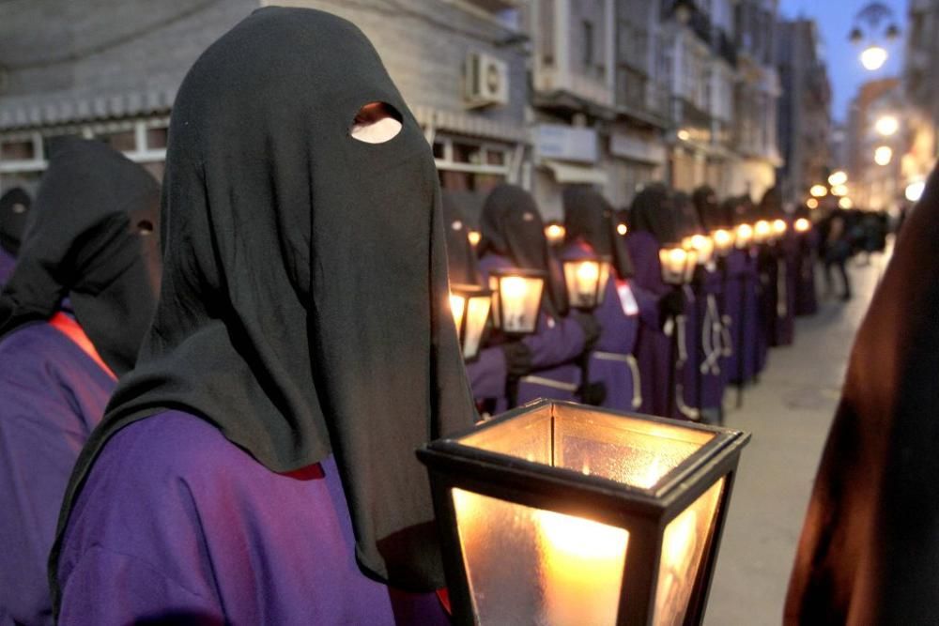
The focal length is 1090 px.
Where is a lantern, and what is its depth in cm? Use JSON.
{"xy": [469, 315], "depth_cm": 411.4}
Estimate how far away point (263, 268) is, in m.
2.90
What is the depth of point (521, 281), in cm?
450.6
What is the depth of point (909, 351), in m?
2.60
